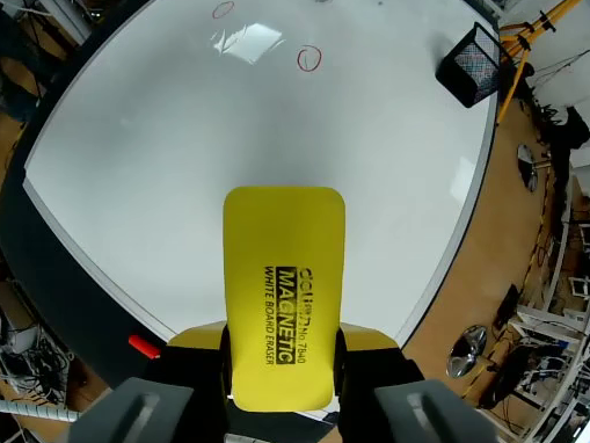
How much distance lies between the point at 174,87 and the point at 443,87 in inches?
14.08

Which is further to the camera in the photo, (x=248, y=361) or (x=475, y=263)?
(x=475, y=263)

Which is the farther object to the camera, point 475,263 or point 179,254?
point 475,263

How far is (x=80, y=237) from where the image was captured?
209 mm

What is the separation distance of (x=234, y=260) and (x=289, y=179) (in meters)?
0.16

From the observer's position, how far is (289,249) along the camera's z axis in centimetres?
9.2

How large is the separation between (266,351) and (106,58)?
419 millimetres

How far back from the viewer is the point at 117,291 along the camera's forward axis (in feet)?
0.69

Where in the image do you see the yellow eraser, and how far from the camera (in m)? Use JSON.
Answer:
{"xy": [285, 273], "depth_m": 0.091}

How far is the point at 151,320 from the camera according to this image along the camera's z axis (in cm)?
21.5

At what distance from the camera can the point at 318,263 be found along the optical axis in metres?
0.09

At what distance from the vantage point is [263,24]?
0.24 m

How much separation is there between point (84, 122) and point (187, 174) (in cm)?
19.1

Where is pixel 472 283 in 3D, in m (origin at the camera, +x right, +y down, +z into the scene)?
(0.244, 0.084, 0.262)

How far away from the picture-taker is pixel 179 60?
0.23 metres

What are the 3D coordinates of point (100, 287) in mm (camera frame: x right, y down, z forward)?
(-225, 77, 210)

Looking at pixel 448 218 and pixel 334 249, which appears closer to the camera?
pixel 334 249

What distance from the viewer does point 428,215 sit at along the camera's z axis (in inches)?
9.89
